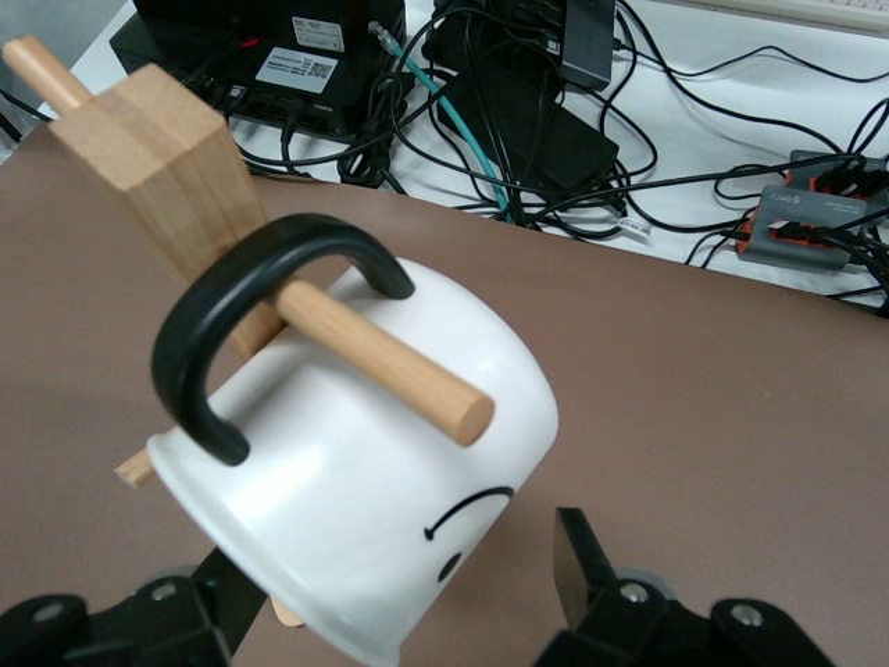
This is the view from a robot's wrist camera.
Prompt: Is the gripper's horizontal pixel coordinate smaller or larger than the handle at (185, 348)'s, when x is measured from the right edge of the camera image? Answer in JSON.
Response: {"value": "smaller"}

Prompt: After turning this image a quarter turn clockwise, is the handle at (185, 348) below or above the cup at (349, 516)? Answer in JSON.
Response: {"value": "above"}

